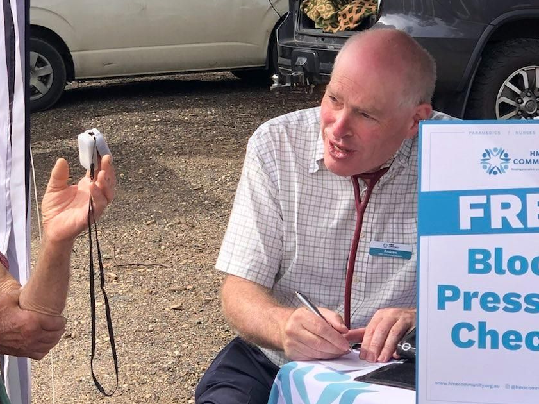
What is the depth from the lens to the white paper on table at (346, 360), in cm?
192.3
